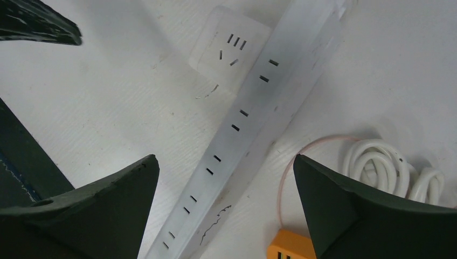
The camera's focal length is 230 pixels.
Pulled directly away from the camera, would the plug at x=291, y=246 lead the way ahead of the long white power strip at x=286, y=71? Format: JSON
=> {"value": "yes"}
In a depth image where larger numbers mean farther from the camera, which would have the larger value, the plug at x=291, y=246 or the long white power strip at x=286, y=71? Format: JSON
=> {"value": "the plug"}
